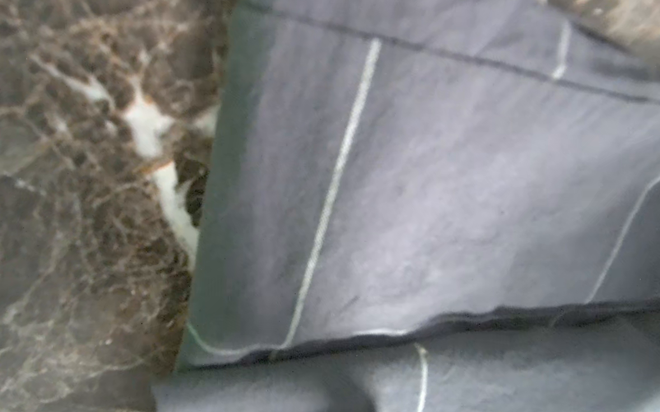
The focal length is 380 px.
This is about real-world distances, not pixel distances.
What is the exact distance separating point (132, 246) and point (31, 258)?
2.0cm

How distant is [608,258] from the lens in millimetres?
113

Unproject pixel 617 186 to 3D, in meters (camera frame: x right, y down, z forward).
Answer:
(0.069, -0.004, 0.106)

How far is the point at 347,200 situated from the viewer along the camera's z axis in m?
0.085

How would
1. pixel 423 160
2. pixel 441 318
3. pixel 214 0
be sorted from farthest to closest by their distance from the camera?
pixel 441 318 > pixel 423 160 > pixel 214 0

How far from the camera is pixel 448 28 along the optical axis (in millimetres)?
81

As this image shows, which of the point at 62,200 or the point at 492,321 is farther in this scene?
the point at 492,321

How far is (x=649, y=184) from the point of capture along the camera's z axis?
4.32 inches

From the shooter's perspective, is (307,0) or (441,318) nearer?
(307,0)

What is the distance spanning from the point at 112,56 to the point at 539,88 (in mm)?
87

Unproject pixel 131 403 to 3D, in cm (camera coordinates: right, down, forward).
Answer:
(-5.3, 4.9, 9.0)

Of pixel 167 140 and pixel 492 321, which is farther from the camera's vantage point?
pixel 492 321

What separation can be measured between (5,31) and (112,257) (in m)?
0.042

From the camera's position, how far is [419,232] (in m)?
0.092

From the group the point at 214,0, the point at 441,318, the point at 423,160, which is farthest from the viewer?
the point at 441,318

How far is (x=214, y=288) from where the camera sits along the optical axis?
0.081 m

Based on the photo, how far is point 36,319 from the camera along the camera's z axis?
0.238 ft

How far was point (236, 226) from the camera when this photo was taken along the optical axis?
7.9cm

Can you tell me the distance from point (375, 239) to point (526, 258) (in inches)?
1.65

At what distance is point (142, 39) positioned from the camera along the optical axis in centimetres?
6.3

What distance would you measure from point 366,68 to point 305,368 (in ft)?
0.221

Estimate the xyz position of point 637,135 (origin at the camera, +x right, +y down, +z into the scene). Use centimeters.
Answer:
(7.2, -1.5, 10.5)

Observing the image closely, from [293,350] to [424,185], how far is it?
0.049 metres
